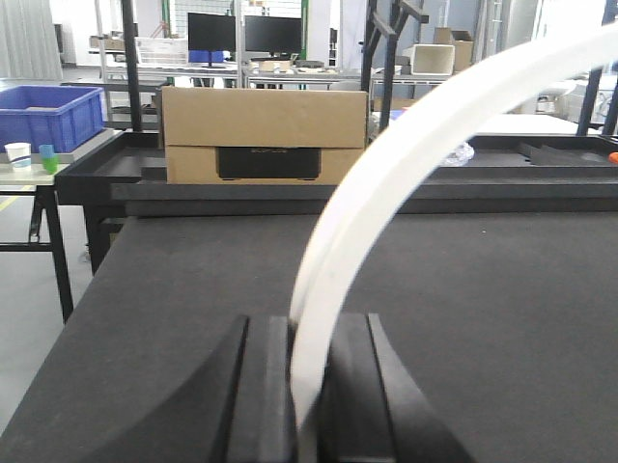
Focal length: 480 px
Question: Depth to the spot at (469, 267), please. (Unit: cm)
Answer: 88.7cm

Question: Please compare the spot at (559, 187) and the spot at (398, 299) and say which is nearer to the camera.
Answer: the spot at (398, 299)

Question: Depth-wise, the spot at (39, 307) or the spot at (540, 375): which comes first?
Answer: the spot at (540, 375)

